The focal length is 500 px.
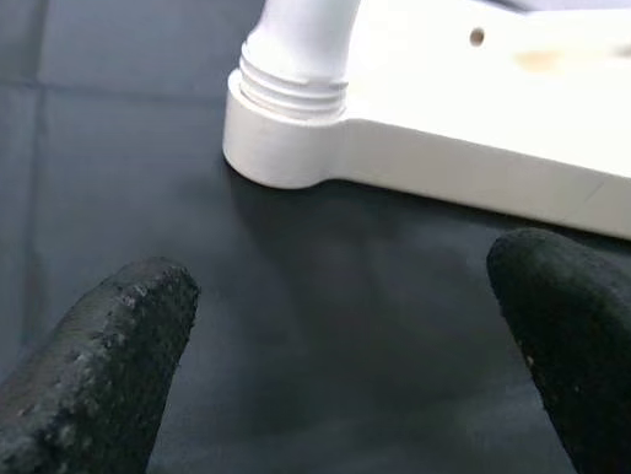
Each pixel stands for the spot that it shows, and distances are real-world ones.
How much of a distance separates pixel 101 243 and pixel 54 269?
14mm

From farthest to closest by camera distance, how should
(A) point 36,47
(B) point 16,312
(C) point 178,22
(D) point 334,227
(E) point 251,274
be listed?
(C) point 178,22 → (A) point 36,47 → (D) point 334,227 → (E) point 251,274 → (B) point 16,312

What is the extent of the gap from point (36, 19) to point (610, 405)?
25.7 centimetres

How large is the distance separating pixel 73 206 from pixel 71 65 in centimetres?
8.7

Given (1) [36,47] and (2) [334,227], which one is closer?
(2) [334,227]

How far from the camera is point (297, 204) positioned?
0.587 ft

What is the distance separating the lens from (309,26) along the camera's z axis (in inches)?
6.05

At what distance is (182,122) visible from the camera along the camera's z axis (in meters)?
0.193

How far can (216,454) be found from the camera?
0.107 metres

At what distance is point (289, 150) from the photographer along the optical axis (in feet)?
0.572

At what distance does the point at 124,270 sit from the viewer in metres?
0.083

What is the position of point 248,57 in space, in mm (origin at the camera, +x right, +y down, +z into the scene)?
(-22, -60, 163)

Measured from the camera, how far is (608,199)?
0.711 feet

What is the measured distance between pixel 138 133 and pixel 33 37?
79 mm

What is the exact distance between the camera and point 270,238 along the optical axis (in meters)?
0.161

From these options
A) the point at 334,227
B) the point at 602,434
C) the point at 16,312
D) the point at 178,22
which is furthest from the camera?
the point at 178,22

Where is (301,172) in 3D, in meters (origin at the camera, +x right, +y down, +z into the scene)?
(-0.005, -0.024, 0.182)

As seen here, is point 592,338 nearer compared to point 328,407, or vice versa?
point 592,338

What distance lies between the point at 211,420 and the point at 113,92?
5.51 inches

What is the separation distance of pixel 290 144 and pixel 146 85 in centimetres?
7.5

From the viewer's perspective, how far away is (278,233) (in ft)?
0.536

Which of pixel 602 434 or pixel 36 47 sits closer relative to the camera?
pixel 602 434

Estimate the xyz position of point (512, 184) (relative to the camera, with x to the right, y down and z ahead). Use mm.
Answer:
(83, -22, 208)
